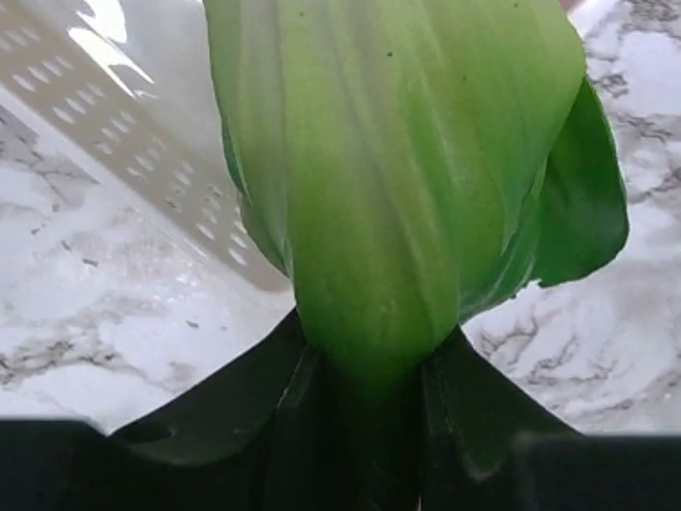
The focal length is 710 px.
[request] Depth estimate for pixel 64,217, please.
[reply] 317 millimeters.
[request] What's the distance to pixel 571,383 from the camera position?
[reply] 386 millimeters.
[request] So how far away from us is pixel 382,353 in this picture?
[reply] 101 millimeters.
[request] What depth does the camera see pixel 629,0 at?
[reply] 315 millimeters.
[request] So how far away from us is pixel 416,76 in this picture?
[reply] 91 millimeters.
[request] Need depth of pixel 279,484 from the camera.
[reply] 71 millimeters.
